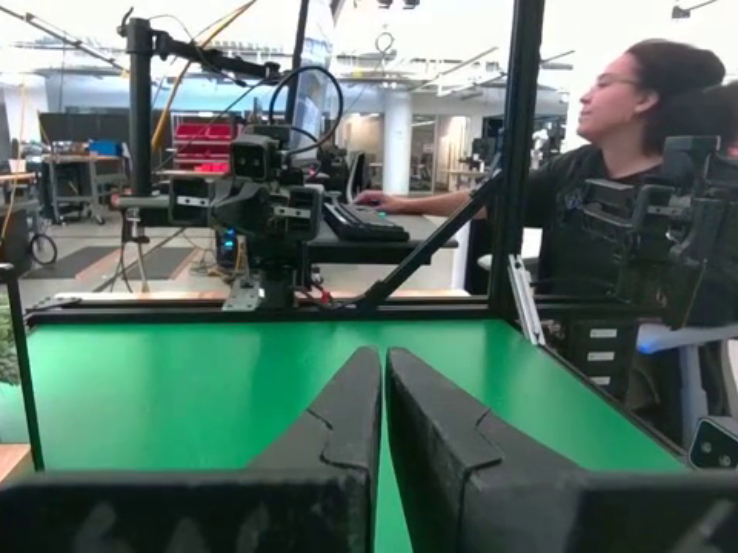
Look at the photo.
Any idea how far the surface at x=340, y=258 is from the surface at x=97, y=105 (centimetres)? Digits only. 486.2
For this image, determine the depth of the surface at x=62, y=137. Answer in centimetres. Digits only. 481.1
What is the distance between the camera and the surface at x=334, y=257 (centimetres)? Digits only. 118.2
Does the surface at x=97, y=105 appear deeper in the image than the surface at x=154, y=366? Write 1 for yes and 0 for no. 1
